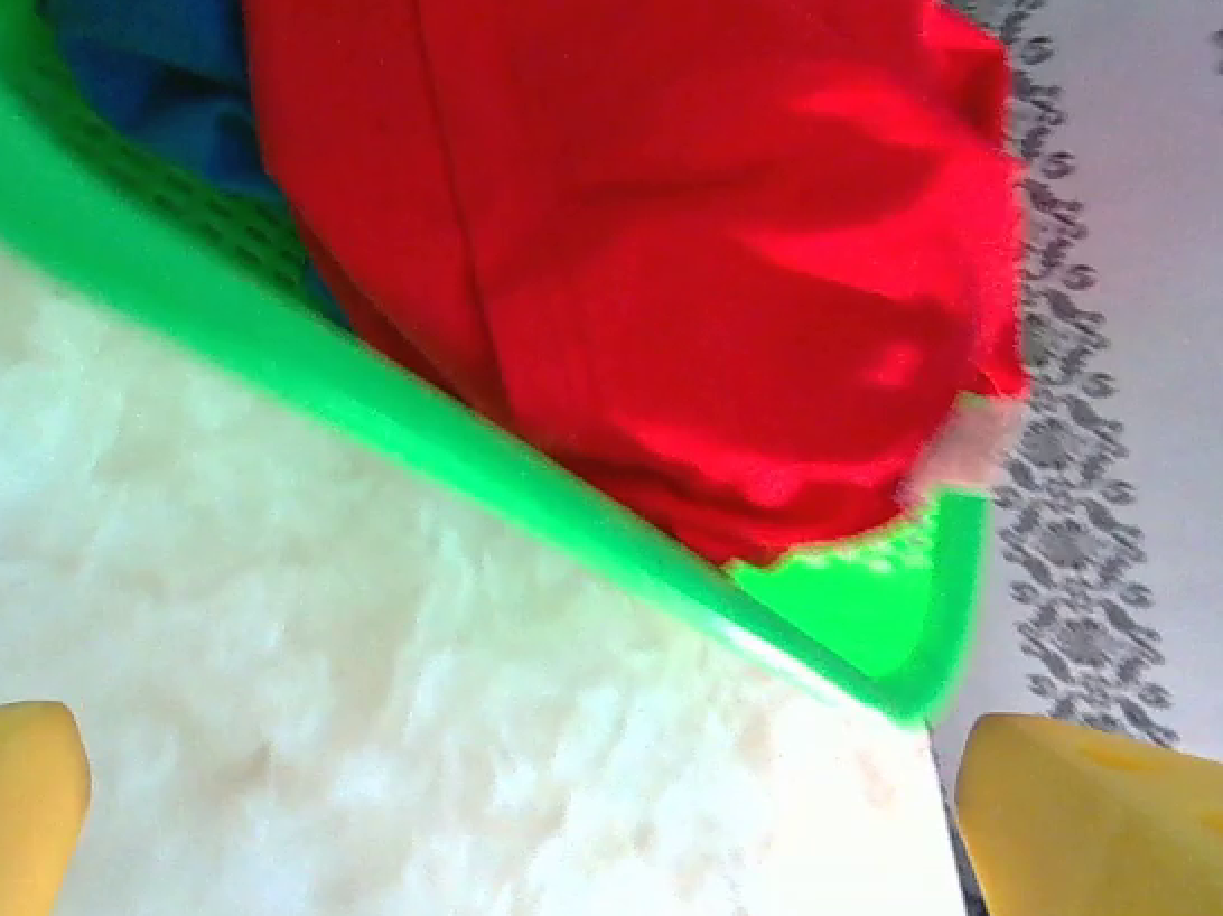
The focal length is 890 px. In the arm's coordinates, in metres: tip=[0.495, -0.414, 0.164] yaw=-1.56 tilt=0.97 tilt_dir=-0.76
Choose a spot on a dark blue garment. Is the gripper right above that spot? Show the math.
Dark blue garment: at (146, 23)
Where the gripper would land: (47, 665)
Error right in the image ≈ -0.009 m (as if seen from straight overhead; perspective puts the point's pixel right of the landing spot)
Error up in the image ≈ 0.133 m
Image right, in the arm's axes = (cos(yaw), sin(yaw)) = (cos(-1.56), sin(-1.56)) = (0.011, -1.000)
Image up, in the arm's axes = (-sin(yaw), cos(yaw)) = (1.000, 0.011)
Move = error right × image right + error up × image up = -0.009 × (0.011, -1.000) + 0.133 × (1.000, 0.011) = (0.133, 0.010) m
Target = tip + move = (0.495, -0.414) + (0.133, 0.010) = (0.628, -0.404) m
Length of the move = √(0.133² + 0.010²) = 0.133 m
Lined up (within 0.02 m)? 0.133 ≥ 0.02, so no
